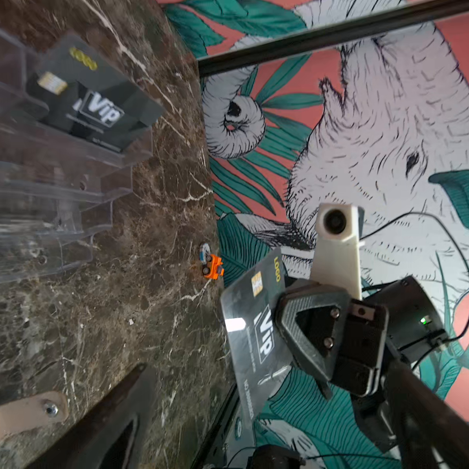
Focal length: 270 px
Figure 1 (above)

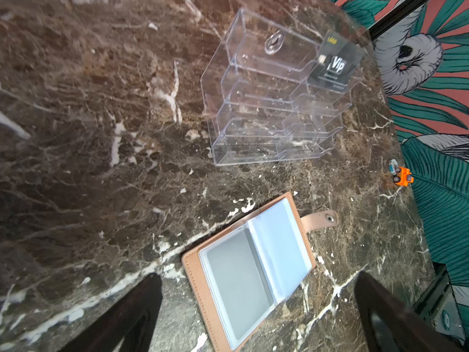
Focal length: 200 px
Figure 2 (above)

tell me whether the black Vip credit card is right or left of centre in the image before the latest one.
Left
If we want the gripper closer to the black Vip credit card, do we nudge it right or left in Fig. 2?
Right
